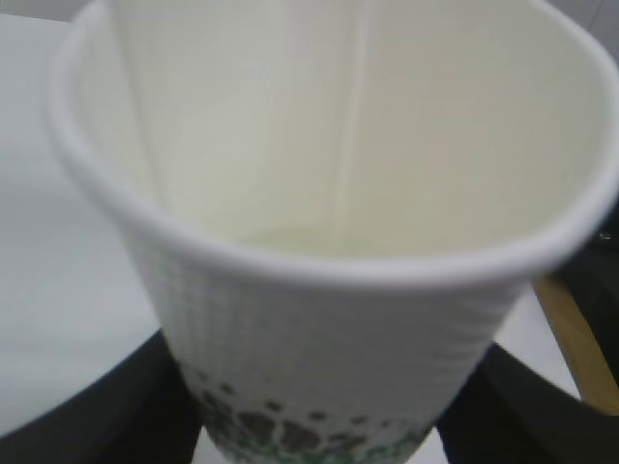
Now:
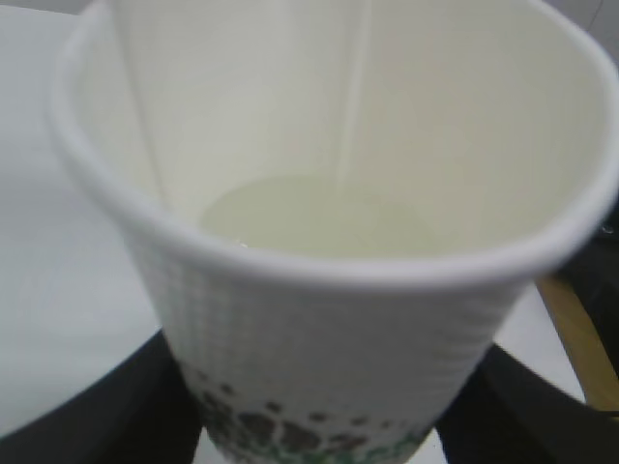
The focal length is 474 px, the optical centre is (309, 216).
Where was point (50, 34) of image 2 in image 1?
[52, 42]
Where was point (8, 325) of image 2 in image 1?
[6, 329]
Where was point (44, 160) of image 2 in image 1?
[45, 167]
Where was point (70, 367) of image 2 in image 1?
[67, 372]
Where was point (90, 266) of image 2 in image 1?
[89, 271]
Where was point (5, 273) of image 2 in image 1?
[4, 277]
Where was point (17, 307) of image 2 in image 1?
[16, 312]
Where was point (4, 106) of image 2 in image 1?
[5, 113]
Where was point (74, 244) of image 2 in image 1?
[74, 249]
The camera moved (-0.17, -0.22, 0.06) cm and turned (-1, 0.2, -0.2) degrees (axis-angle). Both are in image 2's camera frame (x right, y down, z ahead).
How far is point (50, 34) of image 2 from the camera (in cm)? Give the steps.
Same point in image 1: (52, 42)
Lens distortion: small
Without the rotation = (52, 42) rotated by (1, -0.2, 0.2) degrees = (49, 31)
Parallax in y = 31 - 34 = -3 px, too small to triangulate
Depth ≈ 45.8 cm
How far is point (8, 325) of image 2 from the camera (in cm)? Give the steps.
Same point in image 1: (6, 329)
Lens distortion: small
Without the rotation = (6, 329) rotated by (1, -0.2, 0.2) degrees = (4, 319)
Parallax in y = 319 - 325 = -6 px, too small to triangulate
Depth ≈ 22.3 cm
